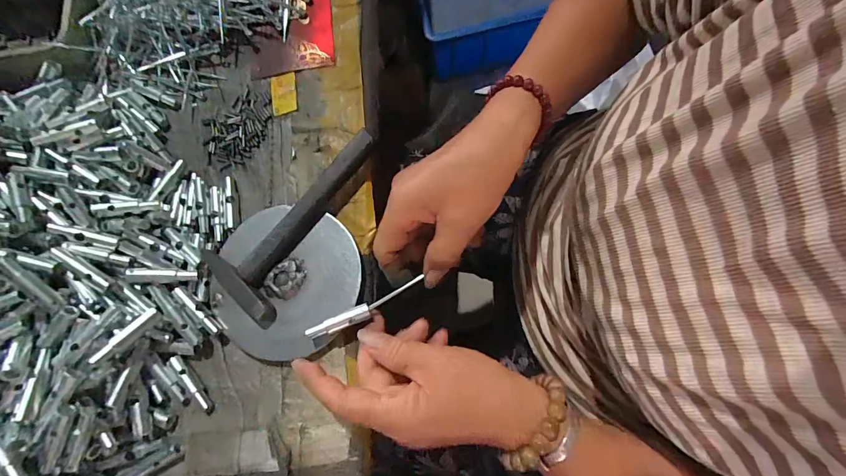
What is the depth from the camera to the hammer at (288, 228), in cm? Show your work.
Opposite edges: (207, 269), (376, 139)
Actual size across the view ≈ 17.9 cm
Size in the image = √((376 - 207)² + (269 - 139)²) = 213 px
Focal length ≈ 380 px
Distance from the camera = focal length × actual size / size in the image = 380 × 17.9 / 213 = 31.9 cm
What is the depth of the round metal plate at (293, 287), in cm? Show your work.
Opposite edges: (287, 205), (287, 362)
Actual size across the view ≈ 12.8 cm
Size in the image = 362 - 205 = 157 px
Distance from the camera = focal length × actual size / size in the image = 380 × 12.8 / 157 = 31.0 cm
